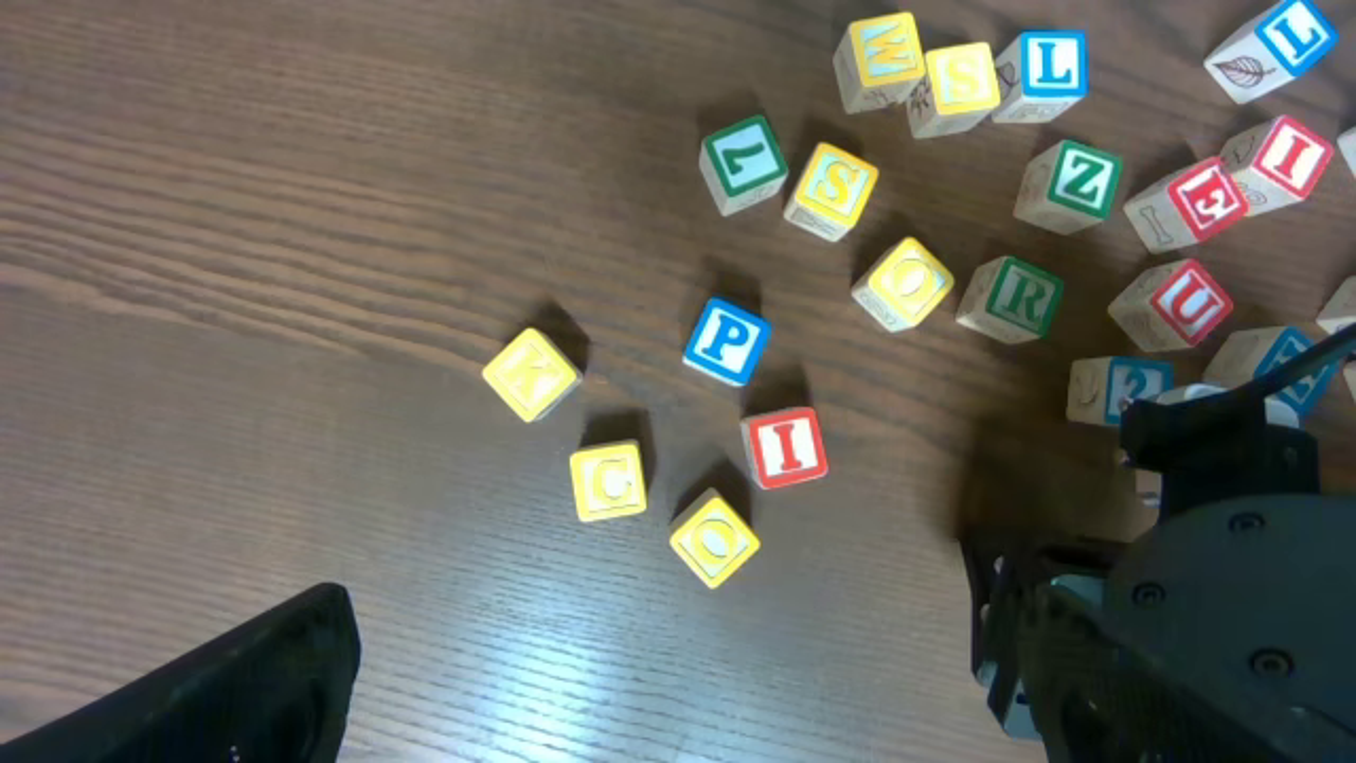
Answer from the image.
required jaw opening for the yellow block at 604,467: 2.9 centimeters
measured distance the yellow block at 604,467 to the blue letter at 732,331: 8.0 centimeters
